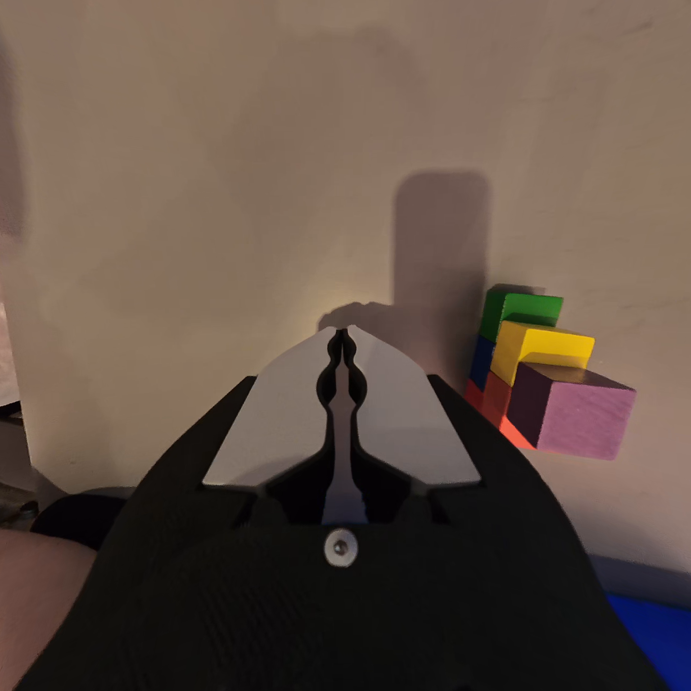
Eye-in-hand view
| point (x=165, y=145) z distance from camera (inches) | 6 |
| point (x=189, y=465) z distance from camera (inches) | 3 |
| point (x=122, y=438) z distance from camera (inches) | 8 |
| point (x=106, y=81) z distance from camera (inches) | 6 |
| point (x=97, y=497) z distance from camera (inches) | 9 |
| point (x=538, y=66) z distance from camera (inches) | 5 |
